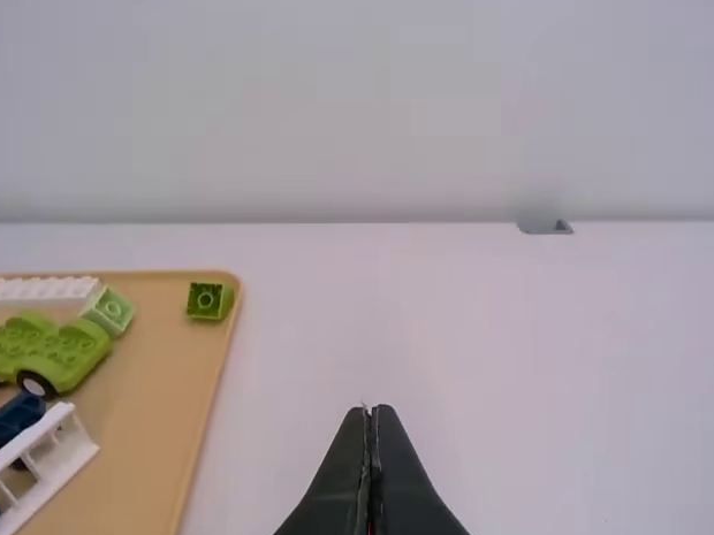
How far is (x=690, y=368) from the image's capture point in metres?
0.357

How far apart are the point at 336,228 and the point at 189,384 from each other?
0.275m

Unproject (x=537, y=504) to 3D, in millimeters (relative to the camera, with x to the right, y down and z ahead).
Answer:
(109, 143, 266)

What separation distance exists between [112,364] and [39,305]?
12.5cm

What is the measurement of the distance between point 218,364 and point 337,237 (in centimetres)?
23.4

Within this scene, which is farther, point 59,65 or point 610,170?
point 610,170

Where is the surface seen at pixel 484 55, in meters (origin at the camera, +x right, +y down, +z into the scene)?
(0.141, -0.234, 0.492)

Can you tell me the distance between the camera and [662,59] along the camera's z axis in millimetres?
497

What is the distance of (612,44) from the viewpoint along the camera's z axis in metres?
0.488

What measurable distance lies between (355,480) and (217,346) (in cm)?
33.1

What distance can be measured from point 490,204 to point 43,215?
584 millimetres

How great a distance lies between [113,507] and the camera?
0.858 feet

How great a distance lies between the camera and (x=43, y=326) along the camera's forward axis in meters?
0.352

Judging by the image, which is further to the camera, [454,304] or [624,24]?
[624,24]

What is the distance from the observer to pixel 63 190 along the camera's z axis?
56.7 cm

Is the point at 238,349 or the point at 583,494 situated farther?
the point at 238,349

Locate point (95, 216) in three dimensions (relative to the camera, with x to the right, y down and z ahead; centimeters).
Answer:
(-34.2, -6.6, 58.8)

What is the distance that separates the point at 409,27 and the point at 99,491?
49.0 centimetres

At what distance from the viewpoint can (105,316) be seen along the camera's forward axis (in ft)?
1.206

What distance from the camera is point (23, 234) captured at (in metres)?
0.540

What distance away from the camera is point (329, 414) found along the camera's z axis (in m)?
0.321

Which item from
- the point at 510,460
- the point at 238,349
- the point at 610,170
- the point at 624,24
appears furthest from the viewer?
the point at 610,170

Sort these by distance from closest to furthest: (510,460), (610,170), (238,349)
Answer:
1. (510,460)
2. (238,349)
3. (610,170)
